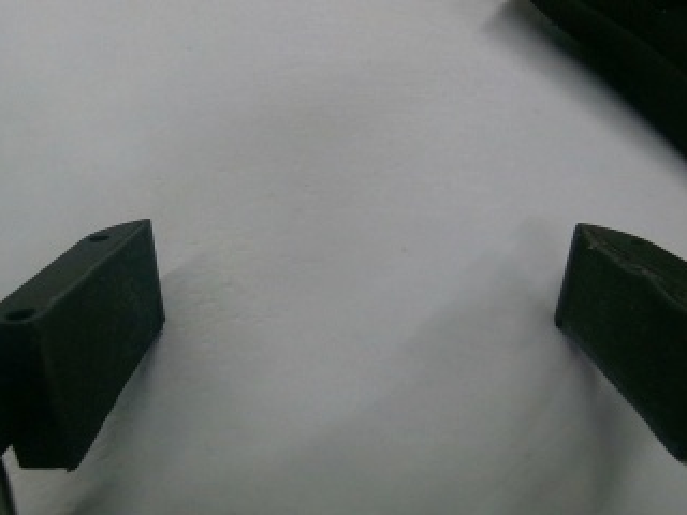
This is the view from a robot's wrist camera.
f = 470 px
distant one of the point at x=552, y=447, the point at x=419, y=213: The point at x=419, y=213
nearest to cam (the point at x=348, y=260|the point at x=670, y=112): The point at x=348, y=260
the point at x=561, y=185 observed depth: 12.2 cm
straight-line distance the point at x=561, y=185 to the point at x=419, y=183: 3.7 cm
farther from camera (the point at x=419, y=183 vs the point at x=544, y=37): The point at x=544, y=37
